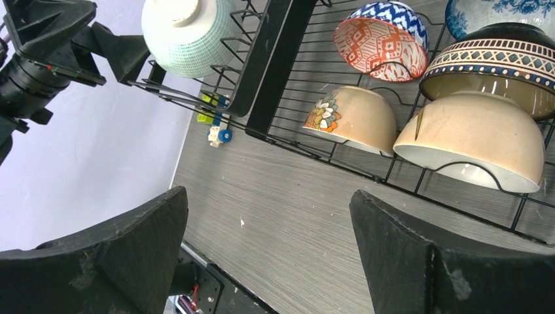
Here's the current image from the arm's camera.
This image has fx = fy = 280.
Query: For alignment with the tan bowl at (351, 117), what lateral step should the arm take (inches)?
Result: Right by 3.3 in
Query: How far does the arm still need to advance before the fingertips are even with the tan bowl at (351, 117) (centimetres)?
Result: 14.2 cm
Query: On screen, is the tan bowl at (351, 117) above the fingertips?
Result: Yes
